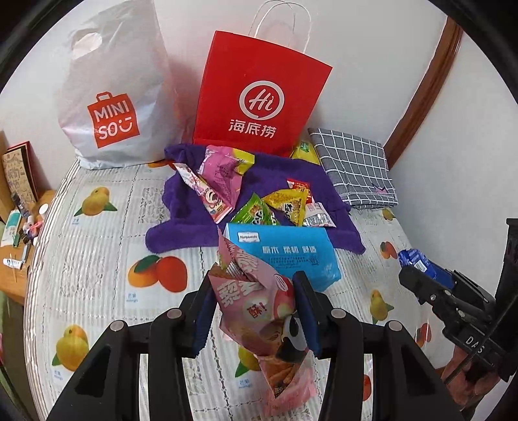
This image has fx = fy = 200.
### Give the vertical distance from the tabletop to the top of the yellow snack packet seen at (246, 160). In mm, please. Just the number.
83

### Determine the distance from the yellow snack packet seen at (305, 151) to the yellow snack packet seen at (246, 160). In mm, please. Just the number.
220

